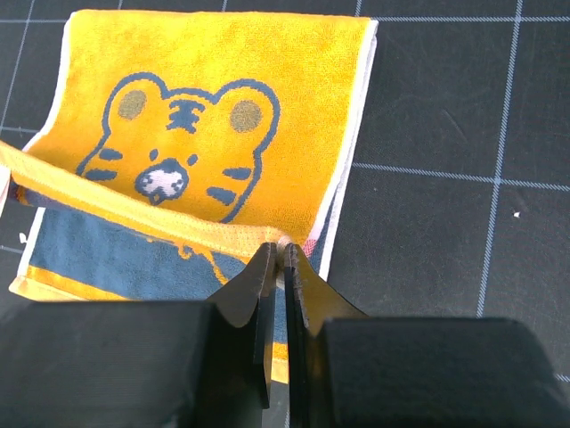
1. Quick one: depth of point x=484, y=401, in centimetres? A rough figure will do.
3
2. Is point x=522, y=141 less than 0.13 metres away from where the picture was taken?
No.
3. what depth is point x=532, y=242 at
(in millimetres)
207
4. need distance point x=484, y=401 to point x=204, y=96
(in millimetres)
272
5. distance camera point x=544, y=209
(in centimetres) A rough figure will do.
21
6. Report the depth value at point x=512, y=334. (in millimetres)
33
